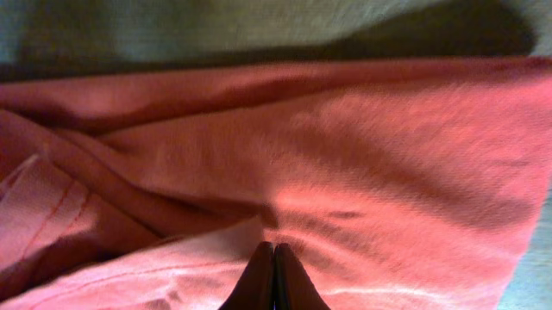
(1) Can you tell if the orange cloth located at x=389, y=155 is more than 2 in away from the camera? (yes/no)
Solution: yes
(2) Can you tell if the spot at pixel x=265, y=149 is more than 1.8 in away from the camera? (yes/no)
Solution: yes
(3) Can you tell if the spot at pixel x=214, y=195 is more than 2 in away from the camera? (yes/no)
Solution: yes
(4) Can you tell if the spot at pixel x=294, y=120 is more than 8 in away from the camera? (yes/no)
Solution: no
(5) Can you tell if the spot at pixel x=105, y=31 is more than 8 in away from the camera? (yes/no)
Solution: no
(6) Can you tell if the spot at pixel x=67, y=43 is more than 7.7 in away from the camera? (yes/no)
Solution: no
